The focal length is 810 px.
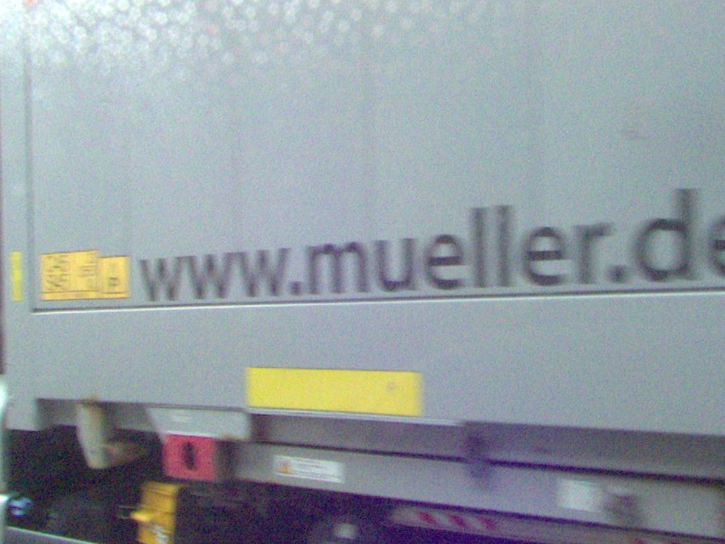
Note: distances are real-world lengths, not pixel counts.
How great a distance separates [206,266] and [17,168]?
82cm

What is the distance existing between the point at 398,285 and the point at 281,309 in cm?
32

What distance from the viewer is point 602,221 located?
1603 mm

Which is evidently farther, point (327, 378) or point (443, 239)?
point (327, 378)

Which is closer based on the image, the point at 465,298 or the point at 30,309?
the point at 465,298

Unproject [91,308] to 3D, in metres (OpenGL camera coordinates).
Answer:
(-0.78, -0.10, -2.31)

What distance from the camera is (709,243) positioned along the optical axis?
4.32 ft

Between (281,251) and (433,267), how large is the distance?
0.39 metres

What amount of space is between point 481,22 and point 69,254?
1.45 metres

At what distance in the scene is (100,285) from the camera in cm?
231

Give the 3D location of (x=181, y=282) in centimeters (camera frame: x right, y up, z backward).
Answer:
(-48, -3, -214)

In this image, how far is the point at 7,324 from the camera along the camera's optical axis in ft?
8.36

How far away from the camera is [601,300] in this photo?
5.18ft

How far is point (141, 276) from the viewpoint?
223 cm

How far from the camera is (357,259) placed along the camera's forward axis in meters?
1.64

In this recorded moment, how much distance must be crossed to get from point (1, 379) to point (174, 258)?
79 centimetres

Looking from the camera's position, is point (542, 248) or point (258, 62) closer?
point (542, 248)

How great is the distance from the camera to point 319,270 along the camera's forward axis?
1.95 meters

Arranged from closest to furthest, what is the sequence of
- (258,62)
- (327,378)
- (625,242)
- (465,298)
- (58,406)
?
(625,242)
(465,298)
(327,378)
(258,62)
(58,406)

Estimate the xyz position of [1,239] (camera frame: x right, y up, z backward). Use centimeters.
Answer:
(-112, 9, -252)

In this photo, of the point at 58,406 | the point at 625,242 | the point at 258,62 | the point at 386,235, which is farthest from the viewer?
the point at 58,406

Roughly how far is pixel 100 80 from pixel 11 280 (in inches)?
27.0

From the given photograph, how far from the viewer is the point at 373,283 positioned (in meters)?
1.84
